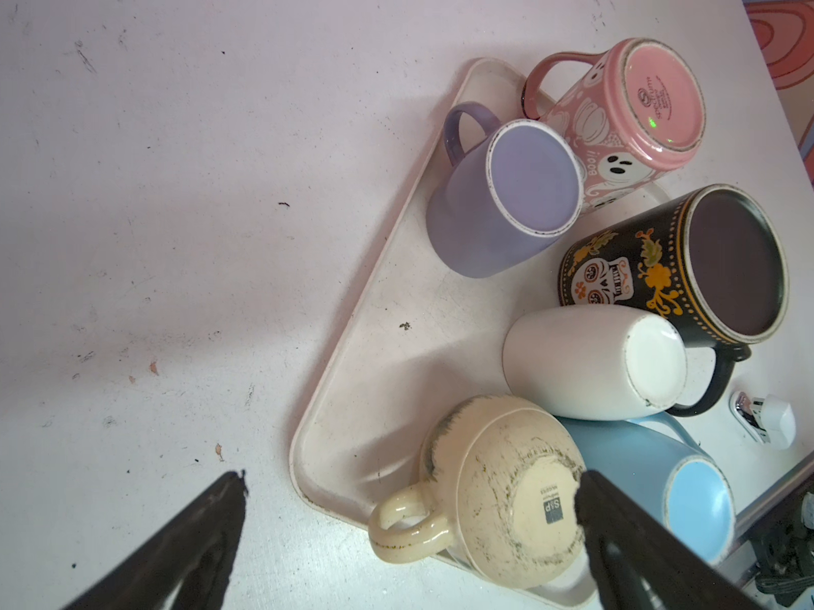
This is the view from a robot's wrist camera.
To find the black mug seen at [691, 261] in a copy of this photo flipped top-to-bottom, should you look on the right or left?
Right.

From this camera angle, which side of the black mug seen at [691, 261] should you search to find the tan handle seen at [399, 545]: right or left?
Left.

